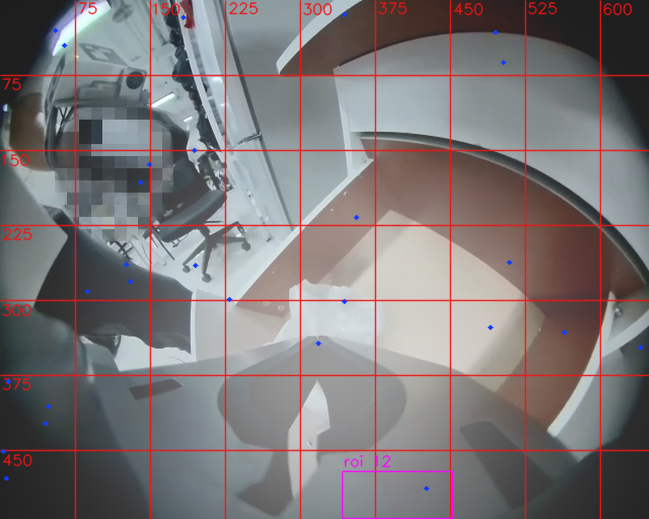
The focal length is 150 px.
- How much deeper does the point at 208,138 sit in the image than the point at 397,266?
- 53.3 cm
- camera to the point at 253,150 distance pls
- 39.4 cm
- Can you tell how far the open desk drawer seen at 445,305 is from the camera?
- 15.0 cm
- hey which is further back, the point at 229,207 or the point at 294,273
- the point at 229,207
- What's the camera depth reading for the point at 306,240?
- 19.6 cm
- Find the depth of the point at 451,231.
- 16.4 cm
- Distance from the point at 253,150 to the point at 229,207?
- 159.7 cm
